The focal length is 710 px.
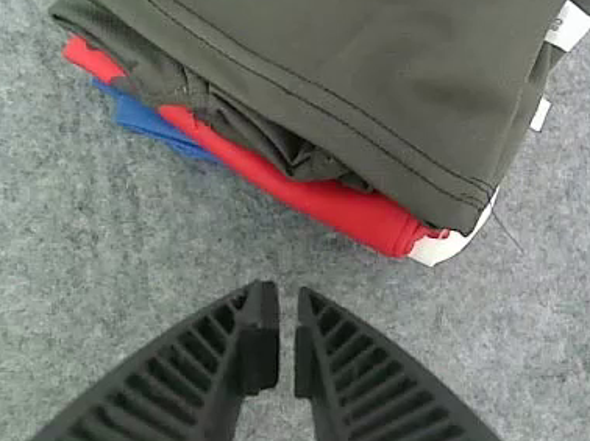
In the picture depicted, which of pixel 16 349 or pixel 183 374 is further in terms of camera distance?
pixel 16 349

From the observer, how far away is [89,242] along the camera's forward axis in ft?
0.88

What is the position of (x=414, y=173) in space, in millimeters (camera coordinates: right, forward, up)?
(39, 231, 15)

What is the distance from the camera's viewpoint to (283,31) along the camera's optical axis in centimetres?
23.1

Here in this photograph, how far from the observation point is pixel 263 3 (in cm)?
23.0

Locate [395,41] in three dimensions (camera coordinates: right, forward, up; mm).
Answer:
(33, 231, 59)

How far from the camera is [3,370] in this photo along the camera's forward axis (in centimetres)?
25.7

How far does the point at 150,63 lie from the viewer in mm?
236

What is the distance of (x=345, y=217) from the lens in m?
0.25

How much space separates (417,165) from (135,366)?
0.14m

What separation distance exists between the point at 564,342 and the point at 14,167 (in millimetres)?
241

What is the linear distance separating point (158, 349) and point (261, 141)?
0.14 m

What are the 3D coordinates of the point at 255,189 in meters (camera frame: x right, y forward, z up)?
(-0.016, 0.285, 0.013)

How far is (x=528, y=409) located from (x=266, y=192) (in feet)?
0.50

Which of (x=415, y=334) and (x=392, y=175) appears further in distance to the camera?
(x=415, y=334)

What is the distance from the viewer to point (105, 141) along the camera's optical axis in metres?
0.27

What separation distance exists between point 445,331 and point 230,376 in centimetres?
20.3

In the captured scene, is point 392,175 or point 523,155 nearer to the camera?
point 392,175

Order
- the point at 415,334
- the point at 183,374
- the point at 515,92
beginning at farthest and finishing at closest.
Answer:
1. the point at 415,334
2. the point at 515,92
3. the point at 183,374

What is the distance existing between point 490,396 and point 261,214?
125mm

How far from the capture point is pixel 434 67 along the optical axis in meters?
0.23

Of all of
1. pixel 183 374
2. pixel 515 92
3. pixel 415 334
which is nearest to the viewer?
pixel 183 374

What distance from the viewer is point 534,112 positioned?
0.24 metres
